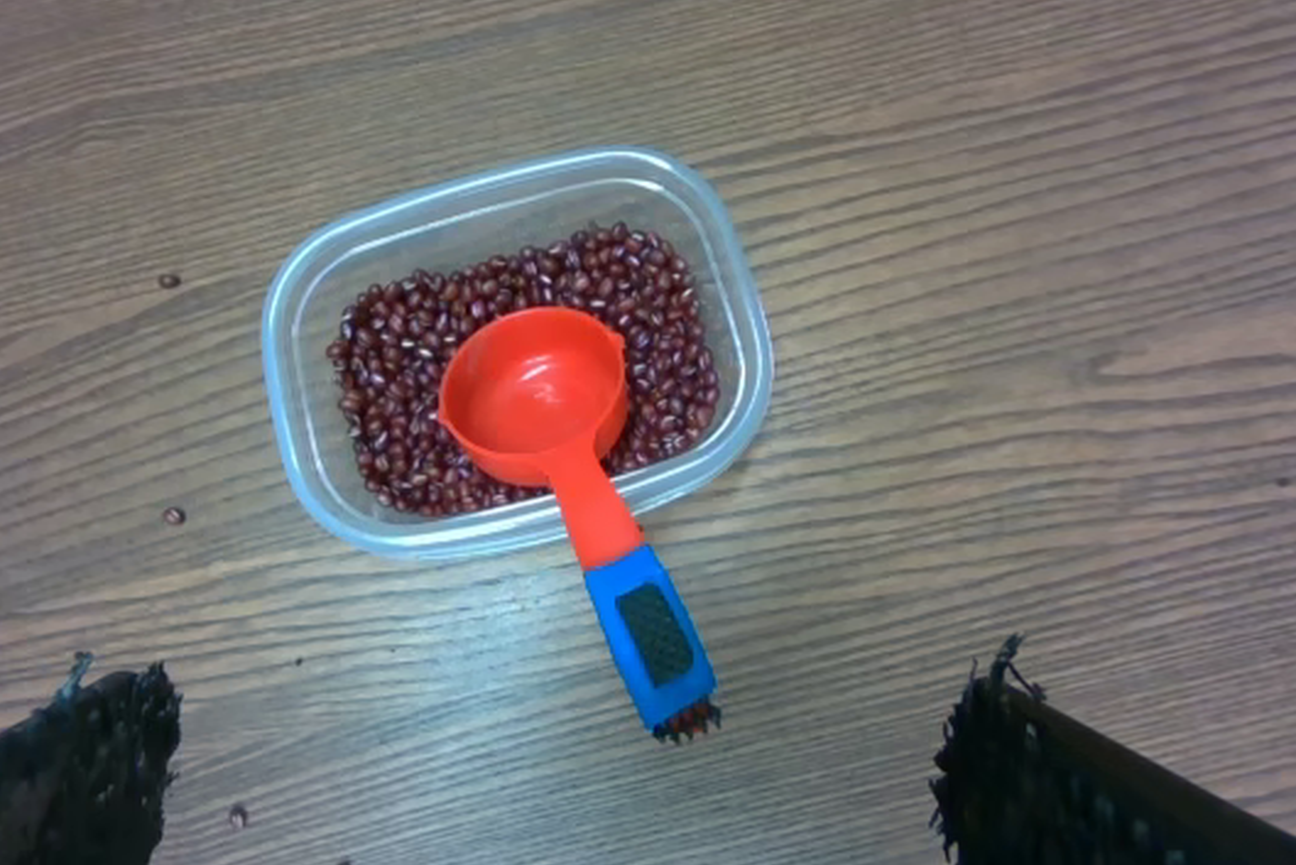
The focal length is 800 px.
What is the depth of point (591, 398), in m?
0.283
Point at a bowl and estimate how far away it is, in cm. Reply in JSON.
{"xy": [491, 211], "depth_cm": 27.1}
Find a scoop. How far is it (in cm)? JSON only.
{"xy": [535, 400], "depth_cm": 29.2}
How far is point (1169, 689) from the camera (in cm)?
28.8
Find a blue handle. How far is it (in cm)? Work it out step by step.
Location: (660, 653)
Endpoints: (613, 654), (688, 618)
Apparent size = √((688 - 613)² + (654 - 618)²) = 83 px
Physical size ≈ 2.2 cm
Distance = focal length · physical size / apparent size = 800 · 2.2 / 83 = 21.2 cm
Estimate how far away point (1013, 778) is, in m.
0.083
